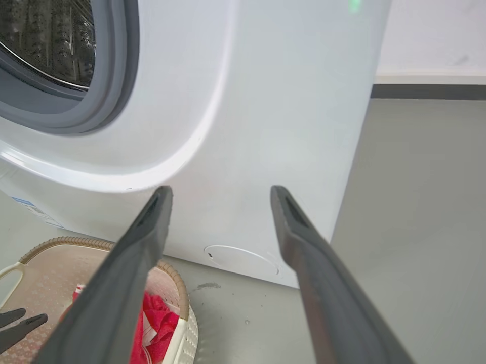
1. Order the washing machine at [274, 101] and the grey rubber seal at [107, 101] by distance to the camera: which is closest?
the washing machine
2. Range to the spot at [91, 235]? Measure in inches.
about 19.8 inches
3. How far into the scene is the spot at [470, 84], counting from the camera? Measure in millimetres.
about 653 millimetres
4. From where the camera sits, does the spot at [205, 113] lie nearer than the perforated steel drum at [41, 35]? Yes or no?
yes
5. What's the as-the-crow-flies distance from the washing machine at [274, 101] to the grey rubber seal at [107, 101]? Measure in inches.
about 6.1 inches
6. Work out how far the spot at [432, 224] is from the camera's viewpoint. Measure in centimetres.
about 48.5 centimetres
